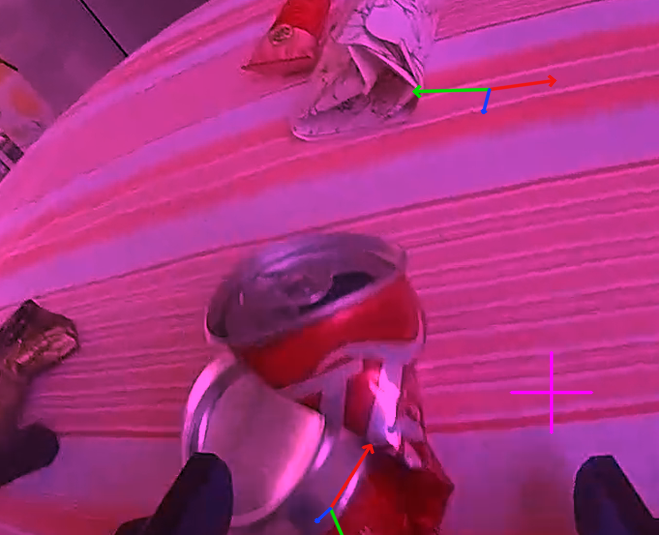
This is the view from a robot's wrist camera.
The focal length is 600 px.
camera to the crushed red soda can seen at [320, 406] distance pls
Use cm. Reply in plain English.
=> It's roughly 12.7 centimetres from the lens.
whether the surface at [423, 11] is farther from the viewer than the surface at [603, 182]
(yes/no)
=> yes
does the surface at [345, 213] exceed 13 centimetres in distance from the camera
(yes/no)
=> yes
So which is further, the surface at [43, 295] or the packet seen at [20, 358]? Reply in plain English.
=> My answer is the surface at [43, 295].
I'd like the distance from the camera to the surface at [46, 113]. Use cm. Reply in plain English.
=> About 152.4 centimetres.
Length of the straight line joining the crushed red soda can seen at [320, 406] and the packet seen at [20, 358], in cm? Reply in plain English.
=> Best guess: 18.7 centimetres.
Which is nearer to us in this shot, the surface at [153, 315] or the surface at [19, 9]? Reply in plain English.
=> That's the surface at [153, 315].
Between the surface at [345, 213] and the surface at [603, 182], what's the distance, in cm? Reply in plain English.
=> 9.2 centimetres or so.
